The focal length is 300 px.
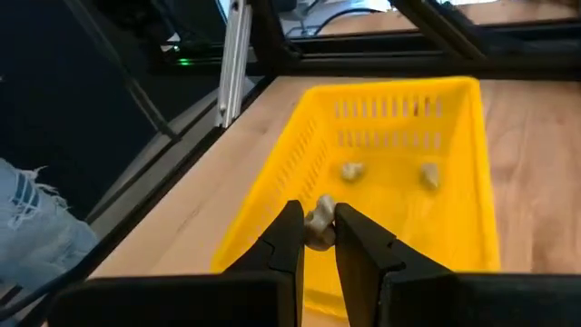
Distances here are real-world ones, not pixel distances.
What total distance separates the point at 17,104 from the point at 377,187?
1.827 meters

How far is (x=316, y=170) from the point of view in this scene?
0.221 meters

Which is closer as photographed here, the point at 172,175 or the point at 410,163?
the point at 410,163

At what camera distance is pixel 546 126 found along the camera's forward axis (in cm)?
20.9

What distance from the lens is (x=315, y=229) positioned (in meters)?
0.106

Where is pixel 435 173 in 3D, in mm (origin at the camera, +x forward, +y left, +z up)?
(203, -97, -7)

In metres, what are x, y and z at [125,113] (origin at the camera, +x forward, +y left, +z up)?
(1.866, 1.090, 0.315)

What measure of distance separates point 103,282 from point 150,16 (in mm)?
528

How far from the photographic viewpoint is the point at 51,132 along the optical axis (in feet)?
4.945

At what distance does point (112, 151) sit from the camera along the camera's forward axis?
1809mm

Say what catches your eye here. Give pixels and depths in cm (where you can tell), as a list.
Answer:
- yellow mesh basket [399,182]
- small pale yellowish trinket [320,221]: 10.7 cm

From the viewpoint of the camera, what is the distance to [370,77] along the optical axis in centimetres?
32.1

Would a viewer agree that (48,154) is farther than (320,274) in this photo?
Yes

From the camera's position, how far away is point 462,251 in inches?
5.64

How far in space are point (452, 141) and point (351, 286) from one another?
155 millimetres

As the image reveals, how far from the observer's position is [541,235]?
15.8 cm

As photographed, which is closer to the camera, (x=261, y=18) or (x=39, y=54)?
(x=261, y=18)

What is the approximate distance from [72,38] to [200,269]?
192.0cm
